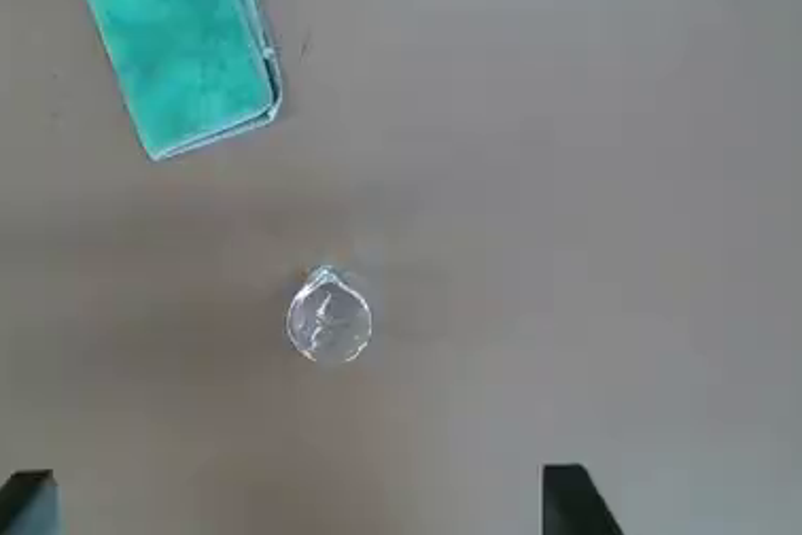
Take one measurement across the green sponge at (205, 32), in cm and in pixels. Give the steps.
True size ≈ 11.6 cm
Edge pixels: (112, 65), (261, 14)
Size in the image = √((261 − 112)² + (65 − 14)²) = 157 px
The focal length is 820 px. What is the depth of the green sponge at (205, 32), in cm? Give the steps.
Distance from the camera = focal length × true size / size in the image = 820 × 11.6 / 157 = 60.6 cm
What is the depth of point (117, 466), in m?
0.671
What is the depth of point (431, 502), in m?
0.666
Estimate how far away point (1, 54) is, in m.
0.627
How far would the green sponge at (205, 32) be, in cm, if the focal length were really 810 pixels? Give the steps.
Distance from the camera = focal length × true size / size in the image = 810 × 11.6 / 157 = 59.8 cm
